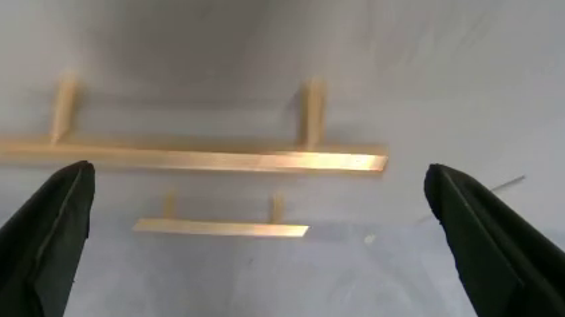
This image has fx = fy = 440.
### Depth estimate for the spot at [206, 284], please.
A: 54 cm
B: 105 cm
A

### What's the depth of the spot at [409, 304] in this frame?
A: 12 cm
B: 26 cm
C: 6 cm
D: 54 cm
D

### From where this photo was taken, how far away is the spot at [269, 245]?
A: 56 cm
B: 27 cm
A

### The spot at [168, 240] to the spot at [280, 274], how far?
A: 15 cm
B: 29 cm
A

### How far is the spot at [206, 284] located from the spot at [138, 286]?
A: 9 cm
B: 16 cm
A

